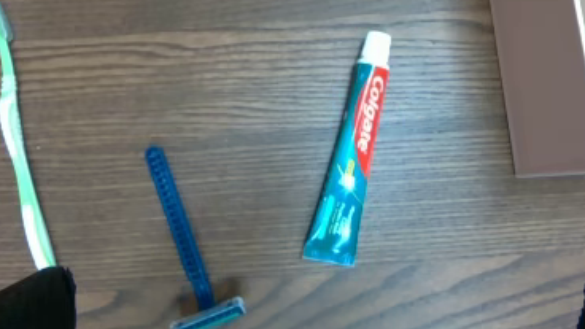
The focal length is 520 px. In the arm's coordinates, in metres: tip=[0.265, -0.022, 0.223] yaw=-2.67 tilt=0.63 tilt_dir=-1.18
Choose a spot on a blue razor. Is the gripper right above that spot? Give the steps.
Blue razor: pixel (221, 313)
Spot straight below the gripper: (306, 227)
Error right in the image ≈ -0.049 m
Error up in the image ≈ -0.049 m
Image right, in the arm's axes = (cos(yaw), sin(yaw)) = (cos(-2.67), sin(-2.67)) = (-0.891, -0.454)
Image up, in the arm's axes = (-sin(yaw), cos(yaw)) = (0.454, -0.891)
Move = error right × image right + error up × image up = -0.049 × (-0.891, -0.454) + (-0.049) × (0.454, -0.891) = (0.021, 0.066) m
Target = tip + move = (0.265, -0.022) + (0.021, 0.066) = (0.286, 0.044) m
Length of the move = √(0.021² + 0.066²) = 0.069 m
Lined up (within 0.02 m)? 0.069 ≥ 0.02, so no
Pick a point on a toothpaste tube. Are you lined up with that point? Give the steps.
Toothpaste tube: pixel (331, 245)
Spot straight below the gripper: (306, 227)
Error right in the image ≈ 0.015 m
Error up in the image ≈ -0.011 m
Image right, in the arm's axes = (cos(yaw), sin(yaw)) = (cos(-2.67), sin(-2.67)) = (-0.891, -0.454)
Image up, in the arm's axes = (-sin(yaw), cos(yaw)) = (0.454, -0.891)
Move = error right × image right + error up × image up = 0.015 × (-0.891, -0.454) + (-0.011) × (0.454, -0.891) = (-0.018, 0.003) m
Target = tip + move = (0.265, -0.022) + (-0.018, 0.003) = (0.247, -0.019) m
Length of the move = √((-0.018)² + 0.003²) = 0.018 m
Lined up (within 0.02 m)? 0.018 < 0.02, so yes
